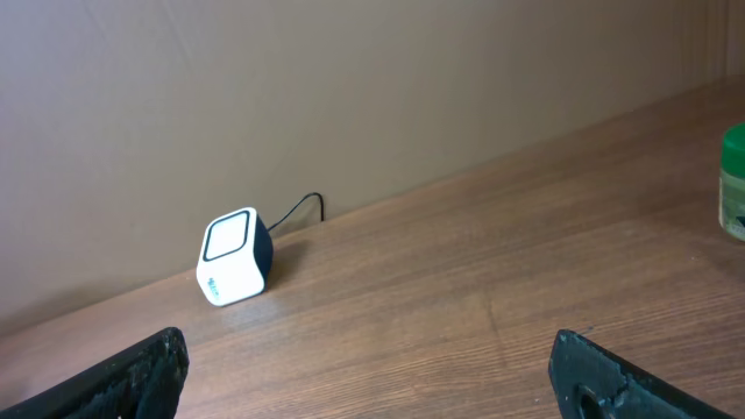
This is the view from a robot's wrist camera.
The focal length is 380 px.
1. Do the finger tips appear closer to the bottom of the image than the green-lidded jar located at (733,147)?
Yes.
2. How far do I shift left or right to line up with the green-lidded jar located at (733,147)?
In the left-right direction, the green-lidded jar located at (733,147) is displaced from the claw by 10.7in right.
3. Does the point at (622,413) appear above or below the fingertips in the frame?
The point at (622,413) appears below the fingertips in the frame.
